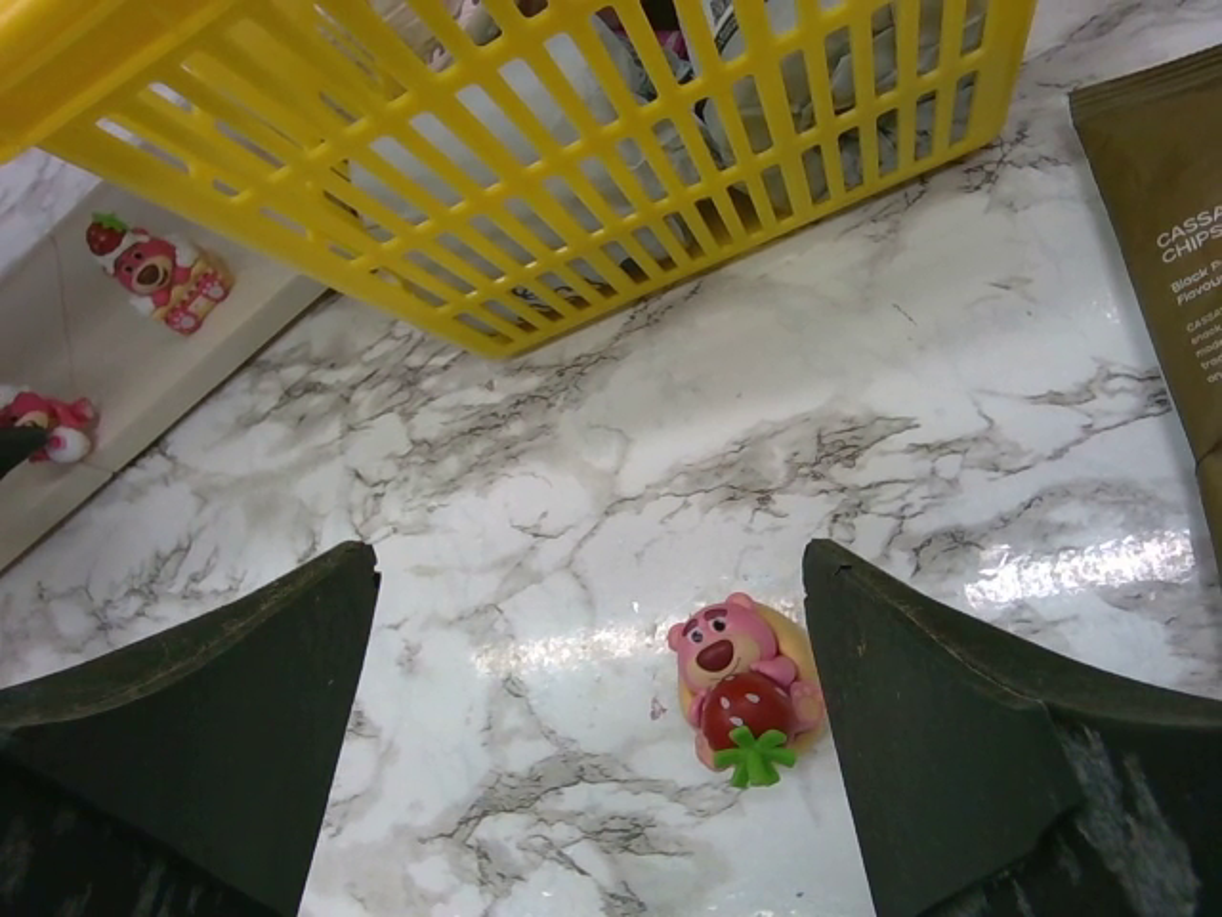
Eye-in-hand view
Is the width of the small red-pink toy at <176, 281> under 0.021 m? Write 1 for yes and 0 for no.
0
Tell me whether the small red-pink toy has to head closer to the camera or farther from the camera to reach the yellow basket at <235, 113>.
Closer
